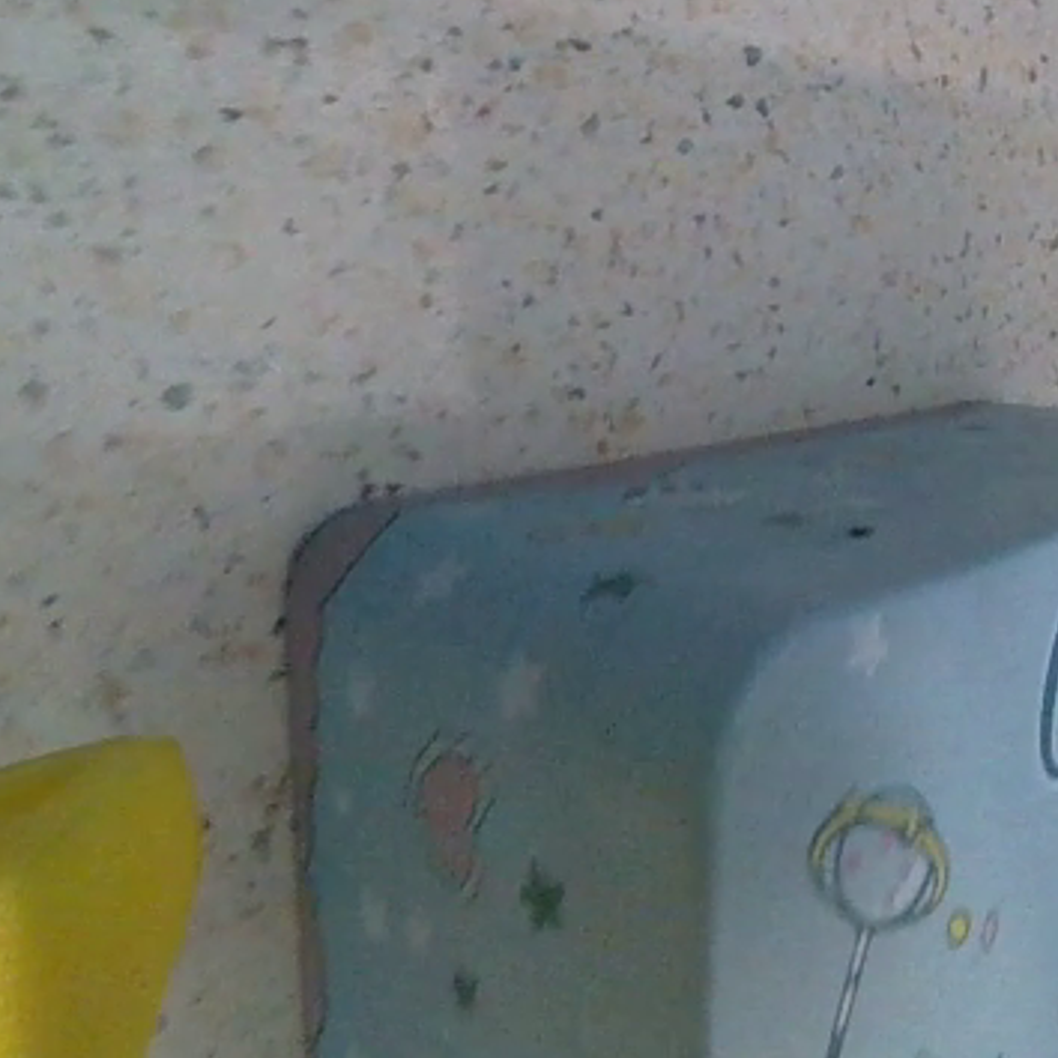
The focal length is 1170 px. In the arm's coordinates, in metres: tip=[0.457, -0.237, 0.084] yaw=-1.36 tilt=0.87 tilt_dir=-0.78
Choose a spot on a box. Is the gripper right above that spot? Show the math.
Box: pixel (715, 763)
Where the gripper would land: (626, 790)
Gap right in the image ≈ 0.002 m
Gap up in the image ≈ 0.004 m
Image right, in the arm's axes = (cos(yaw), sin(yaw)) = (cos(-1.36), sin(-1.36)) = (0.209, -0.978)
Image up, in the arm's axes = (-sin(yaw), cos(yaw)) = (0.978, 0.209)
Move = gap right · image right + gap up · image up = 0.002 · (0.209, -0.978) + 0.004 · (0.978, 0.209) = (0.004, -0.001) m
Goal = tip + move = (0.457, -0.237) + (0.004, -0.001) = (0.461, -0.238) m
Length of the move = √(0.004² + (-0.001)²) = 0.004 m
Lined up (within 0.02 m)? 0.004 < 0.02, so yes
